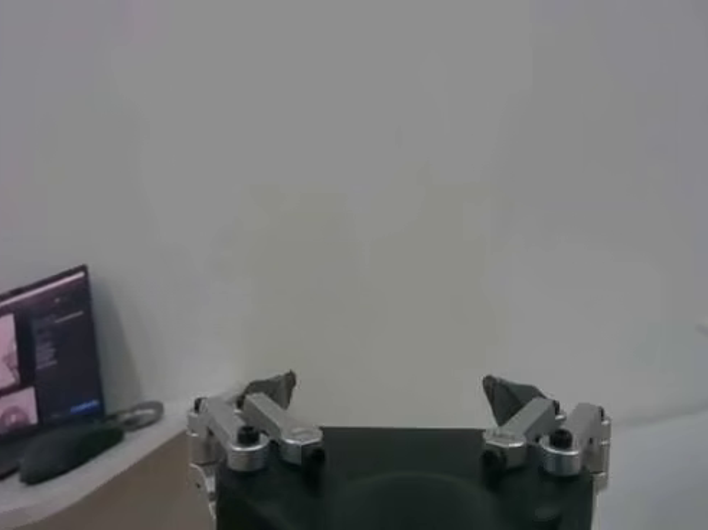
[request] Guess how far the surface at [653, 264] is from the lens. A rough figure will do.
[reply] Maybe 0.58 metres.
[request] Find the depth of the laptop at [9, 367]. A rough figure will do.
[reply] I'd estimate 0.82 metres.
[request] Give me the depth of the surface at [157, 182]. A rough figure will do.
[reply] The camera is 0.77 metres from the surface at [157, 182].
